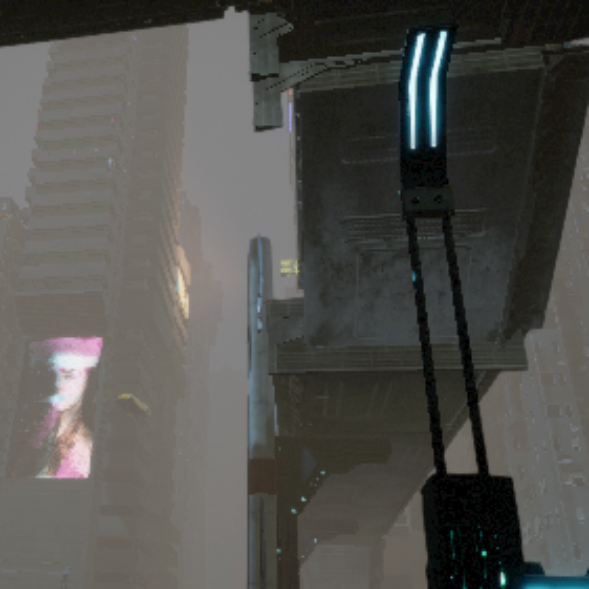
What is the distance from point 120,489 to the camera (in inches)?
2384

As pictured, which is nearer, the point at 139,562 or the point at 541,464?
the point at 139,562

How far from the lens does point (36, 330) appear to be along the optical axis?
64.7m

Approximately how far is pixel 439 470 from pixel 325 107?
922 centimetres

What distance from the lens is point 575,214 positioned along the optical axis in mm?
74317

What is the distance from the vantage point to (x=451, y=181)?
14274 mm

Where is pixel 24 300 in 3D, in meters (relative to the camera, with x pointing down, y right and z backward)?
(0.63, -27.34, -63.89)

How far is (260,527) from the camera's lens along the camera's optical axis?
18.8m

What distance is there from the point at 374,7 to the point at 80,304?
57.7 meters

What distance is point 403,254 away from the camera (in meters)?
15.0

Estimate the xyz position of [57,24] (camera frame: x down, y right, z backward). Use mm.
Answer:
(-4561, -4029, -11056)

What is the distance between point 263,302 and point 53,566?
4379 centimetres

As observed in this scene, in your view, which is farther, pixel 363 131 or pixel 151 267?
pixel 151 267

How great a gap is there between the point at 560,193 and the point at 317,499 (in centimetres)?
1972

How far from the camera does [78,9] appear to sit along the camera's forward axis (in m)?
10.8

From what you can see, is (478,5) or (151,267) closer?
(478,5)

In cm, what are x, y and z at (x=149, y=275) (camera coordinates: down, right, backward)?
(-197, -1596, -7165)

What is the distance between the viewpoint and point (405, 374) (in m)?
17.2

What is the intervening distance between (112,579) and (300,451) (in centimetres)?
4451

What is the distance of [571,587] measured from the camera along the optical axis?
5.88 m

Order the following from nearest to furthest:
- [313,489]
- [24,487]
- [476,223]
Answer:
[476,223] → [313,489] → [24,487]

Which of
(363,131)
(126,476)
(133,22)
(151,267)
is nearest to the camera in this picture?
(133,22)

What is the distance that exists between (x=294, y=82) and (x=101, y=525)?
55.3m
